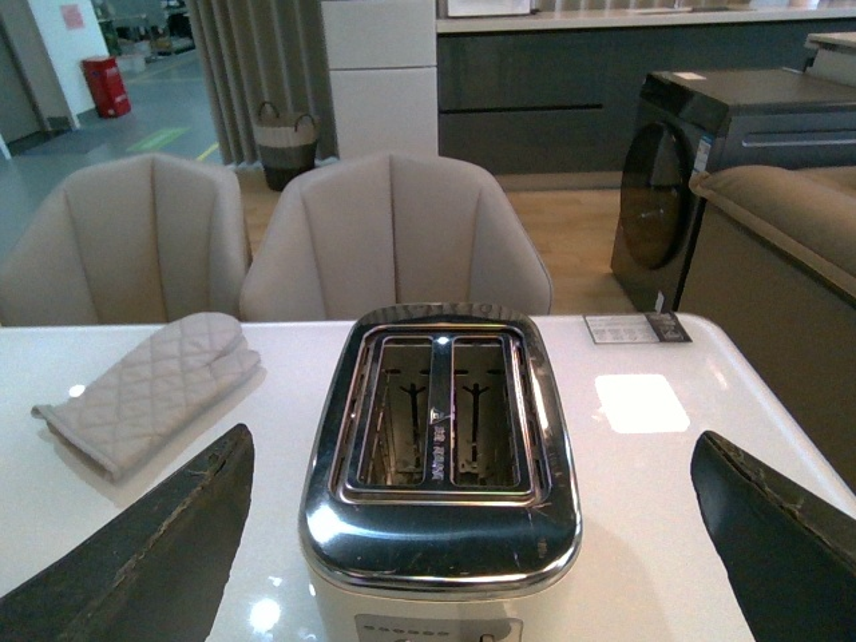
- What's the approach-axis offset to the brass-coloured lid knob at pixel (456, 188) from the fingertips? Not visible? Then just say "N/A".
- N/A
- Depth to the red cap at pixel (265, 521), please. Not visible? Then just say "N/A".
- N/A
